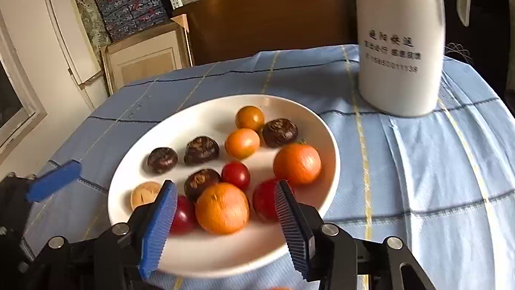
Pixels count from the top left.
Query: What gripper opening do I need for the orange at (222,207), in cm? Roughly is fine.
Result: ~5 cm.
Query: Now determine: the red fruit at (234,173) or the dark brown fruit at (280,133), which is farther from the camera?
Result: The dark brown fruit.
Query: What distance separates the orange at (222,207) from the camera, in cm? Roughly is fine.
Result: ~18 cm.
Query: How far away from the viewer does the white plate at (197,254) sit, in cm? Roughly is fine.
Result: ~18 cm.
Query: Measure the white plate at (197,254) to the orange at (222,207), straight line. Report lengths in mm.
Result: ~53 mm.
